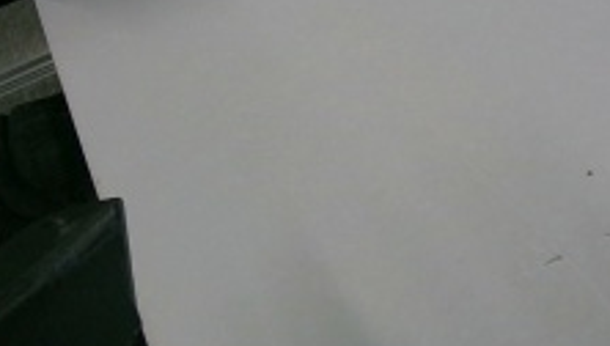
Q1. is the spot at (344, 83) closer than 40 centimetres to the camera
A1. yes

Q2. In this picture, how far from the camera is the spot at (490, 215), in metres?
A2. Close to 0.188 metres.

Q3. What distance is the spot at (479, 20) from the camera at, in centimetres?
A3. The depth is 24.7 centimetres.

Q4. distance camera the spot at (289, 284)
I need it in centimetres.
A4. 19.1 centimetres.

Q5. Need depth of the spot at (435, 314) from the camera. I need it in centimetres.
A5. 17.3 centimetres from the camera.

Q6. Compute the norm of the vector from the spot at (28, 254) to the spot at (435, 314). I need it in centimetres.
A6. 12.6 centimetres

